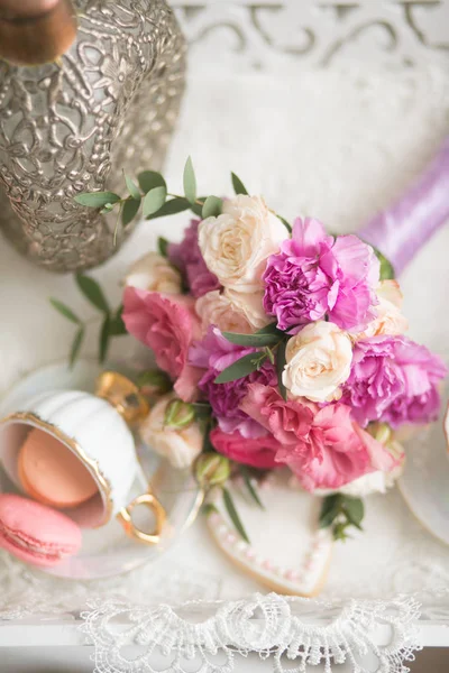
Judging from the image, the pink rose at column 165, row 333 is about 6.6 centimetres long.
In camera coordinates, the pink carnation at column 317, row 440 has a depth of 50.3 centimetres.
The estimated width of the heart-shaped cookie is 8.1 centimetres.
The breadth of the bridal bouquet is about 20.2 centimetres.
